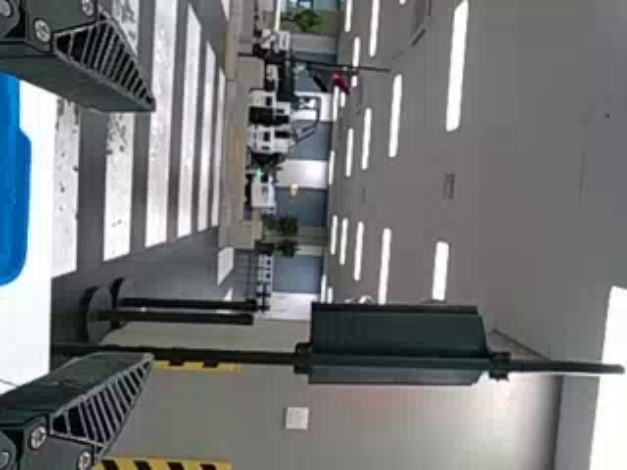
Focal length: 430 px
the dark panel seen at (394, 343) distance from viewpoint	1.66m
the spot at pixel (567, 353) depth estimate	2.44m
lens-to-spot at pixel (530, 81) distance	2.94m
deeper object, the spot at pixel (386, 175) vs the spot at pixel (300, 202)	the spot at pixel (300, 202)
the spot at pixel (220, 228) → the dark panel seen at (394, 343) length	4.98m
Euclidean distance the spot at pixel (300, 202) to the spot at pixel (530, 81)	8.13m
